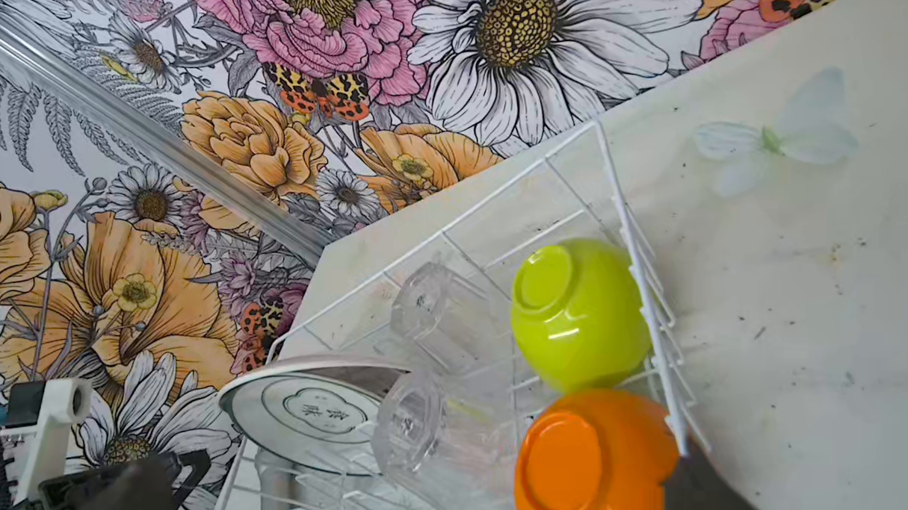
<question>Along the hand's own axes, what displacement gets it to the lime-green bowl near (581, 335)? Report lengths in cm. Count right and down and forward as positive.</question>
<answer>(+11.2, +13.4, +19.2)</answer>
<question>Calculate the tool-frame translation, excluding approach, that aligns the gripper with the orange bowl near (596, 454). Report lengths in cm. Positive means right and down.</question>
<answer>(+9.7, +14.2)</answer>
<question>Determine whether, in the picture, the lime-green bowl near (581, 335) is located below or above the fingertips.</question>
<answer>above</answer>
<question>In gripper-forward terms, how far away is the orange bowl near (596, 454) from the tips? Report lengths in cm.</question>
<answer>11.6</answer>
